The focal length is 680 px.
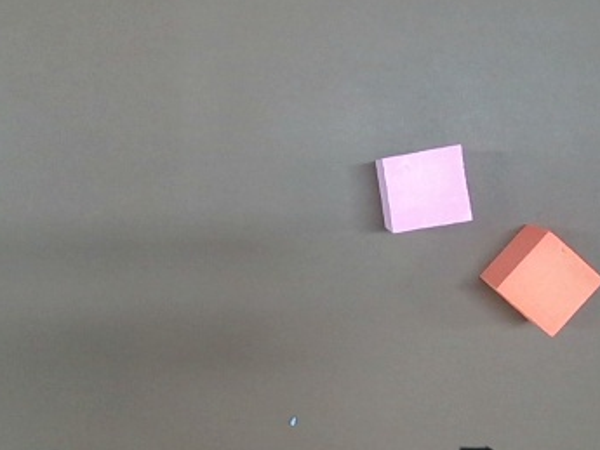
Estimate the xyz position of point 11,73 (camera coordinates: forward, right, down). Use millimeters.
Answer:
(589, -253, -133)

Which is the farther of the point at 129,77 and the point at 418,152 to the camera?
the point at 129,77

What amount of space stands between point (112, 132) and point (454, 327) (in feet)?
1.134

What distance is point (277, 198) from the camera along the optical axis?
23.17 inches

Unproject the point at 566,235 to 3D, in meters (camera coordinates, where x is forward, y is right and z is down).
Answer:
(0.582, 0.231, 0.009)

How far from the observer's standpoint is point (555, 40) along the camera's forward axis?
569 mm

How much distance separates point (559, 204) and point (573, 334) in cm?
11.6

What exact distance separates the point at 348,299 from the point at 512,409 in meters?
0.175

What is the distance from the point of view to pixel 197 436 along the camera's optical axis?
1.995ft

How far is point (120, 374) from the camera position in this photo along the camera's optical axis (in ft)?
1.989

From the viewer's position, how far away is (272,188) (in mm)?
588

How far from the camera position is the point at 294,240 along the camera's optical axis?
23.26 inches

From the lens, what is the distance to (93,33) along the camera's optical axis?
1.913 ft

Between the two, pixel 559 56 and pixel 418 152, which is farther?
pixel 559 56

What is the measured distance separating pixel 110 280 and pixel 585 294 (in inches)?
15.71

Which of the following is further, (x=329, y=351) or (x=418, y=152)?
(x=329, y=351)

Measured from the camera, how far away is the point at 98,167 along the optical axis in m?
0.592

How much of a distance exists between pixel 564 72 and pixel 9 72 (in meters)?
0.482

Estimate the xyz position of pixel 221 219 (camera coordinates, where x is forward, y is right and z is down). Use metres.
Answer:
(0.592, -0.068, -0.005)

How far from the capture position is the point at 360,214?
587mm

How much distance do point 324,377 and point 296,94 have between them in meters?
0.250
